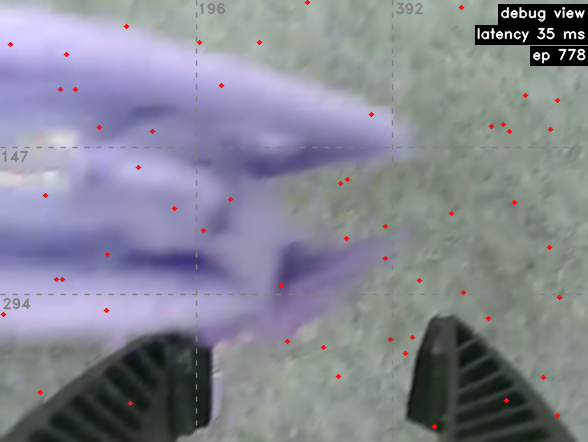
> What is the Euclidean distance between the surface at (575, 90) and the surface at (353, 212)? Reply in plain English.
The vector from the surface at (575, 90) to the surface at (353, 212) has a length of 10.7 cm.
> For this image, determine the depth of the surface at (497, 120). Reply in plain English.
In camera coordinates, the surface at (497, 120) has a depth of 29.2 cm.
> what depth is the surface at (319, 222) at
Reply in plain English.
In this image, the depth of the surface at (319, 222) is roughly 26.8 cm.
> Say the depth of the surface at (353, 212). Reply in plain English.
The camera sees the surface at (353, 212) at a depth of 27.2 cm.
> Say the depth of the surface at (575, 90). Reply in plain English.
From the viewpoint of this photo, the surface at (575, 90) is 30.3 cm away.
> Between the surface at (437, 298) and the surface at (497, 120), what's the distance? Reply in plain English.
The surface at (437, 298) and the surface at (497, 120) are 7.3 cm apart.
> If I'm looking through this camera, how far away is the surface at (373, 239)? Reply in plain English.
The surface at (373, 239) has a depth from the camera of 27.3 cm.
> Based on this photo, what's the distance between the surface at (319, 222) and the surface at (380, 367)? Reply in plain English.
Measured in 3D, the distance from the surface at (319, 222) to the surface at (380, 367) is 5.5 cm.
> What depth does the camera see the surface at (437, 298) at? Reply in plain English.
The estimated depth of the surface at (437, 298) from the camera is 27.8 cm.
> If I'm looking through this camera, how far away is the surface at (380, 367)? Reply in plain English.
The camera sees the surface at (380, 367) at a depth of 26.9 cm.
